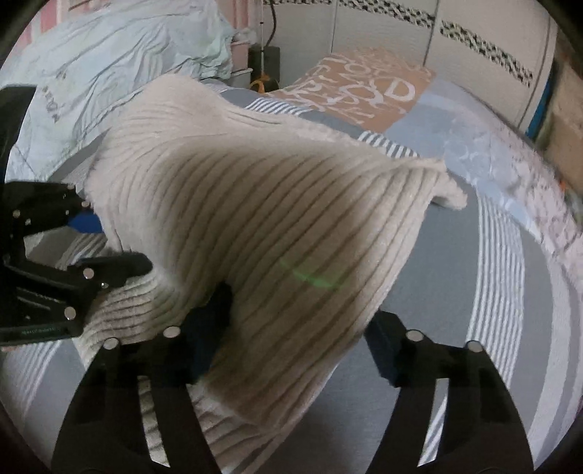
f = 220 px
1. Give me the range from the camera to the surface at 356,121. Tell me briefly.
It's 25.7 inches away.
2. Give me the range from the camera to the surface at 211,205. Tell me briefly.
It's 3.9 inches away.
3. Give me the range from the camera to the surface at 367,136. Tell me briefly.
It's 10.1 inches away.
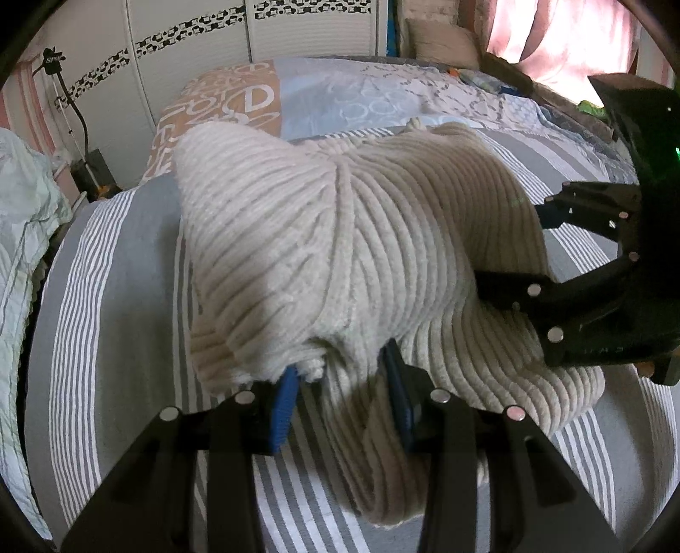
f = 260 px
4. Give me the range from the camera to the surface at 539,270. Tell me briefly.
It's 4.7 inches away.
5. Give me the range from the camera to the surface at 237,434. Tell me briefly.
It's 2.2 inches away.
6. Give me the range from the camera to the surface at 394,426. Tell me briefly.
It's 3.4 inches away.
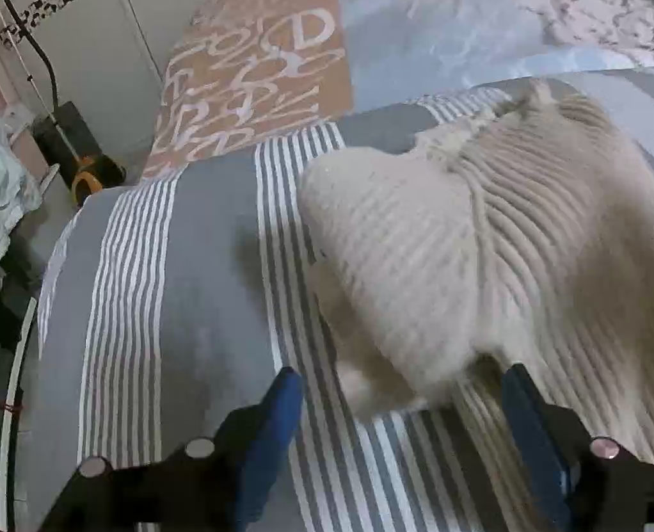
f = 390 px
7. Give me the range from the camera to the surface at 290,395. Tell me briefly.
It's 4.2 inches away.
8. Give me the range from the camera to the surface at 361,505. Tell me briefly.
It's 6.6 inches away.
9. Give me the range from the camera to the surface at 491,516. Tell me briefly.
It's 5.7 inches away.
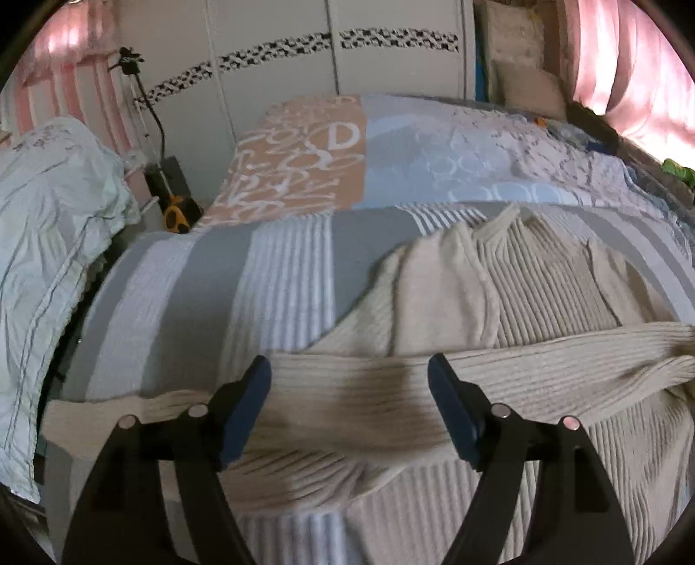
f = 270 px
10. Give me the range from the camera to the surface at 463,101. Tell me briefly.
It's 57.2 inches away.
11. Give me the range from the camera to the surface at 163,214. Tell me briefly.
It's 69.2 inches away.
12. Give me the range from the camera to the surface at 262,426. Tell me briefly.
It's 5.4 inches away.
